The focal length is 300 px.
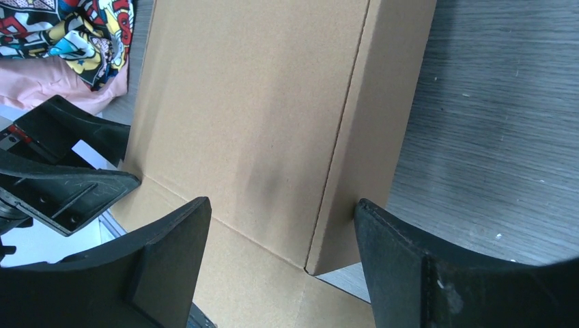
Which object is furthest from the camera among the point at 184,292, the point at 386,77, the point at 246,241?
the point at 246,241

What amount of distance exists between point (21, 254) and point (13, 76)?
1.453ft

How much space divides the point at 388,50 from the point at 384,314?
11.2cm

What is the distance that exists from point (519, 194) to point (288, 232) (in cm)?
14.1

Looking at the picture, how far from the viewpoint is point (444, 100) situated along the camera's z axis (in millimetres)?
192

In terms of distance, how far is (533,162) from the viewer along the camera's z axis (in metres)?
0.167

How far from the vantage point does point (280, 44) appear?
0.534 ft

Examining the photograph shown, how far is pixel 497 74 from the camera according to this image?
0.171 meters

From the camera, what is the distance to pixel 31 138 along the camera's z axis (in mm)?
286

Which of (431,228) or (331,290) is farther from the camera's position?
(431,228)

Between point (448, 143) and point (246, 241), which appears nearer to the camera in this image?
point (246, 241)

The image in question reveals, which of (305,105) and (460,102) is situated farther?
(460,102)

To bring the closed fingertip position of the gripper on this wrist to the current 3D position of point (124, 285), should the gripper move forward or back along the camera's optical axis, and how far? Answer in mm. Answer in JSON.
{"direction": "back", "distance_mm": 78}

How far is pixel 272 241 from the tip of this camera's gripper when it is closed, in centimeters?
2.1

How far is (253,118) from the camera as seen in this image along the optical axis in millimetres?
172

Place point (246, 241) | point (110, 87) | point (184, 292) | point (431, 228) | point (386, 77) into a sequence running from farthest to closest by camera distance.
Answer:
point (110, 87), point (431, 228), point (246, 241), point (386, 77), point (184, 292)

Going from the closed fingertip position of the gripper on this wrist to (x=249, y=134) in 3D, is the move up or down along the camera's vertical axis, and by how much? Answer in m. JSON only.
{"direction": "up", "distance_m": 0.037}

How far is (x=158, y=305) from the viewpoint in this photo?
91mm

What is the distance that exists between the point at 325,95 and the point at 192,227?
84mm

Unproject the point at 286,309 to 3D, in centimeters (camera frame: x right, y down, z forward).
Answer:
(0.0, 7.0, 14.5)

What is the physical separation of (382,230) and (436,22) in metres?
0.154

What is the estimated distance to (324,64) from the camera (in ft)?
0.465

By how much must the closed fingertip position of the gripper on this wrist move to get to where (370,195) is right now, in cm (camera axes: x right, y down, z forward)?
(4.7, -0.4, 0.3)

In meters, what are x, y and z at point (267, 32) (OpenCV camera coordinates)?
(-0.011, -0.078, 0.171)

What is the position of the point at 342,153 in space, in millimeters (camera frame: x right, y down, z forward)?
(25, -6, 132)

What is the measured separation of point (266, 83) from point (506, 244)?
0.178 m

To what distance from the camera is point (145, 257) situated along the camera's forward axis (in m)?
0.082
